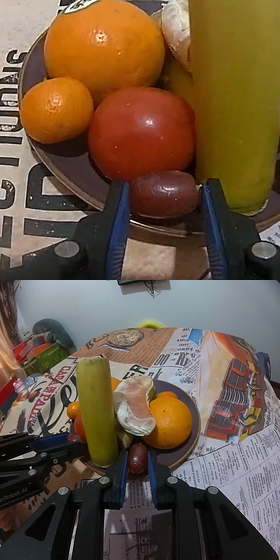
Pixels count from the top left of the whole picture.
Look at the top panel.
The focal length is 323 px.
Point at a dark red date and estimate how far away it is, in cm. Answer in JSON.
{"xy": [163, 192], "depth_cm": 11.9}
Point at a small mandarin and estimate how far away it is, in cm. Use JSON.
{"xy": [56, 110], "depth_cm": 13.0}
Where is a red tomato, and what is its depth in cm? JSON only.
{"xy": [142, 134], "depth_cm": 12.9}
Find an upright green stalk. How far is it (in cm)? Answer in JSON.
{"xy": [238, 94], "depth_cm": 11.2}
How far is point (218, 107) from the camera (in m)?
0.117
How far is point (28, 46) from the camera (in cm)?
20.8
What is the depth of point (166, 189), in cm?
12.0
